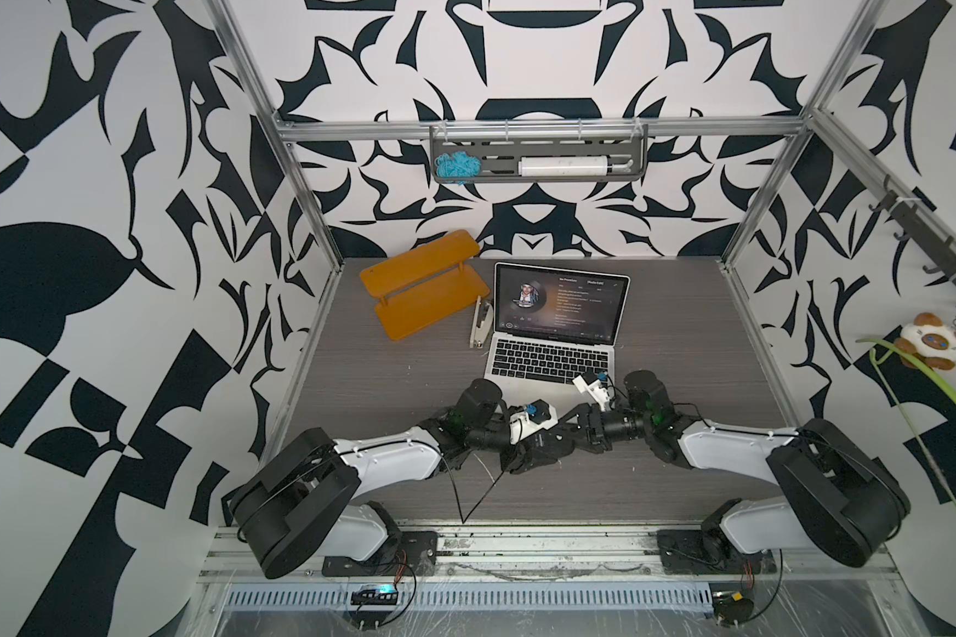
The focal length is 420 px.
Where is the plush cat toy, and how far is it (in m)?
(933, 342), 0.613 m
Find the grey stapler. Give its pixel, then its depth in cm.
(483, 314), 107.0 cm
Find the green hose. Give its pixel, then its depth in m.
(924, 356), 0.627 m
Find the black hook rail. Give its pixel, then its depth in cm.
(931, 242), 64.2 cm
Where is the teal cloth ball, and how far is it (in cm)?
(461, 166), 92.1 cm
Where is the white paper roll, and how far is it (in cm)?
(587, 168), 91.5 cm
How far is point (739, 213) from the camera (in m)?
1.147
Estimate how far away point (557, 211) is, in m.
1.144
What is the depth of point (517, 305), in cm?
98.9
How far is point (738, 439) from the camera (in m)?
0.555
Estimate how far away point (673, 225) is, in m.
1.174
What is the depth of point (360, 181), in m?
1.056
